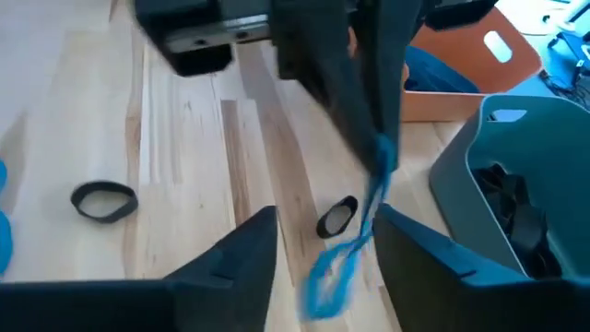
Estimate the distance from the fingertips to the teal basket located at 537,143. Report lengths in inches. 16.5in
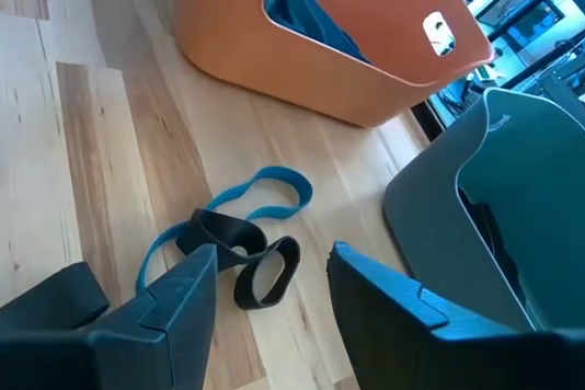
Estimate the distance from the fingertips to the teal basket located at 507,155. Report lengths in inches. 14.3in
